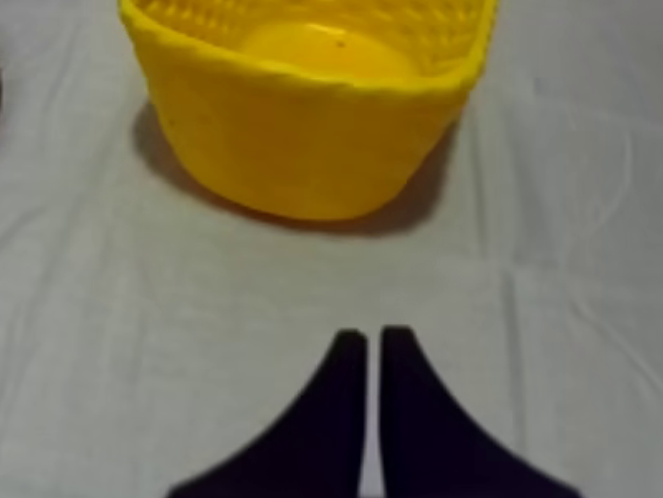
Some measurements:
- the surface at (x=392, y=30) vs the surface at (x=450, y=339) nearer camera: the surface at (x=450, y=339)
- depth reading for the surface at (x=179, y=429): 0.26 meters
- the surface at (x=357, y=20) observed depth: 0.45 meters
- distance the surface at (x=417, y=282) to the surface at (x=515, y=47): 0.27 meters
- depth to the surface at (x=515, y=47): 0.50 meters
- range to the surface at (x=225, y=328): 0.30 meters
